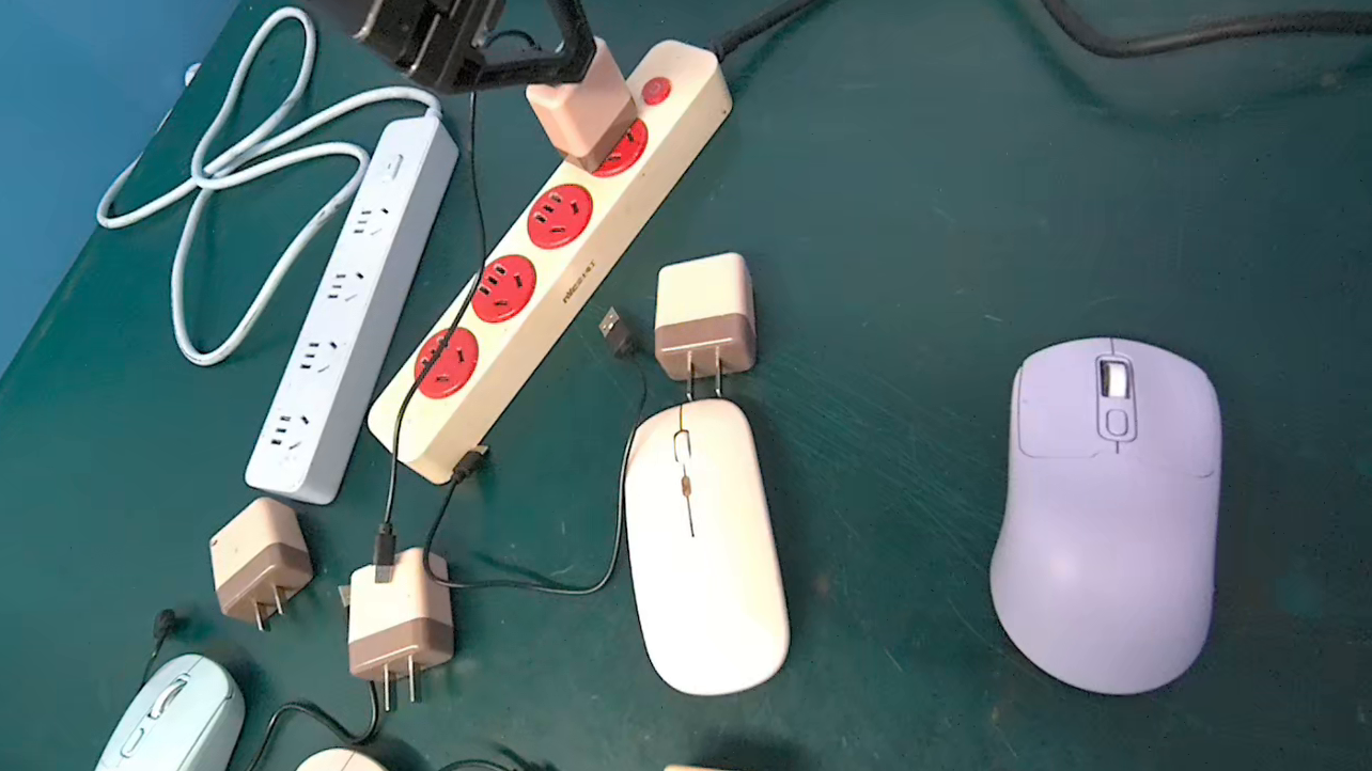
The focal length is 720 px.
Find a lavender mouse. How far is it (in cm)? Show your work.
Pixel: (1117, 512)
Edges: (1089, 691), (1132, 340)
Span in pixels = √((1132 − 1089)² + (691 − 340)²) = 354 px
Actual span ≈ 11.3 cm
Distance = focal length × actual span ÷ span in pixels = 720 × 11.3 ÷ 354 = 23.0 cm
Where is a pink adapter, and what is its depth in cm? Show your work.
Pixel: (581, 113)
Edges: (548, 136), (624, 83)
Span in pixels = √((624 − 548)² + (136 − 83)²) = 93 px
Actual span ≈ 4.4 cm
Distance = focal length × actual span ÷ span in pixels = 720 × 4.4 ÷ 93 = 34.1 cm
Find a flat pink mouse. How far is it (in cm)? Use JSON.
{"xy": [704, 548], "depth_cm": 27.8}
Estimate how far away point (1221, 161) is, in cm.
28.5
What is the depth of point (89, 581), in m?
0.449
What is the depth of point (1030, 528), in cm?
23.3
